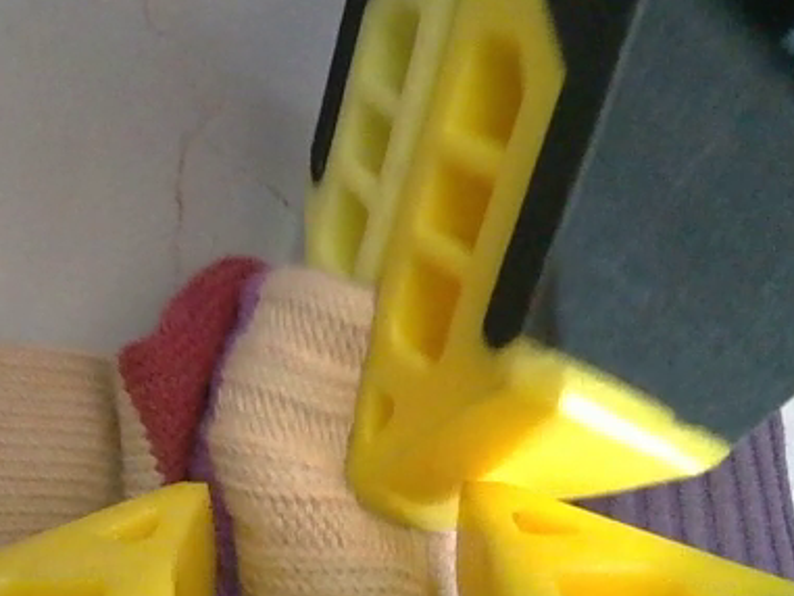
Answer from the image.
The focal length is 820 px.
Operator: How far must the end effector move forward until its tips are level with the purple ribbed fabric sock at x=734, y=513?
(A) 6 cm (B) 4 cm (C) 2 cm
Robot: A
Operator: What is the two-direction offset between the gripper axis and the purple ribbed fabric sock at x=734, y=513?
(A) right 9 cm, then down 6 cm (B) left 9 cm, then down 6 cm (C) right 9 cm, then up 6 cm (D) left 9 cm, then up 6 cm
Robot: A
